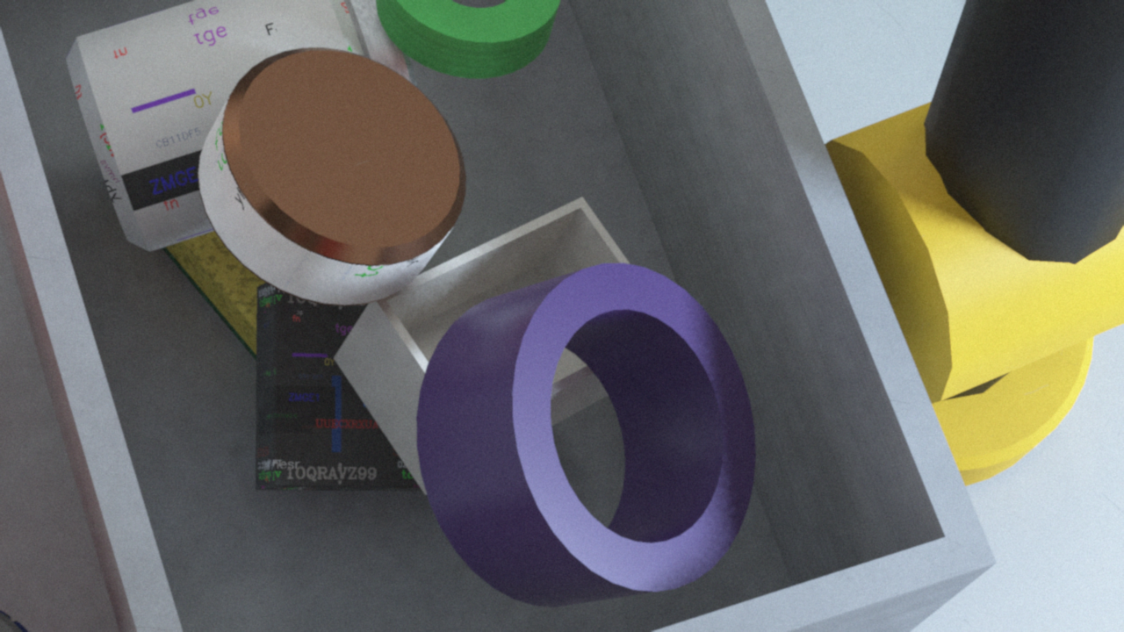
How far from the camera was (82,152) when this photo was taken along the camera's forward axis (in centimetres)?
92.2

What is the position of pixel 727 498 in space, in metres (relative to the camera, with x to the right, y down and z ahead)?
(0.055, 0.060, 0.774)

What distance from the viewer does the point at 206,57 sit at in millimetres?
813

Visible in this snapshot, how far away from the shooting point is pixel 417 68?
95.6cm

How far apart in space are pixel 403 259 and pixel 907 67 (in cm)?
31.6

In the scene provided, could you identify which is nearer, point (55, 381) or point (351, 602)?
point (55, 381)

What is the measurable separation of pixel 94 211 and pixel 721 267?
245mm

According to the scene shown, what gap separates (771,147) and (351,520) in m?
0.222

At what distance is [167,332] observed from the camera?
0.902m

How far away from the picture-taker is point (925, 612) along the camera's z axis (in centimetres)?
79.3

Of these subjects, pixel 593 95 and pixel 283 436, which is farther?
pixel 593 95

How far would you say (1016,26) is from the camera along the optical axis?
0.700m

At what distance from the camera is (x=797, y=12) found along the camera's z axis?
3.258 feet

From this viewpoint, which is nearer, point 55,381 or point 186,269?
point 55,381

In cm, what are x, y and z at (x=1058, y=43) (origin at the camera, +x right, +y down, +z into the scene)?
(14.6, -8.0, 69.1)

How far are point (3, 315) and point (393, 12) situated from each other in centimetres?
20.9

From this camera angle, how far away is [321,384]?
0.844 m
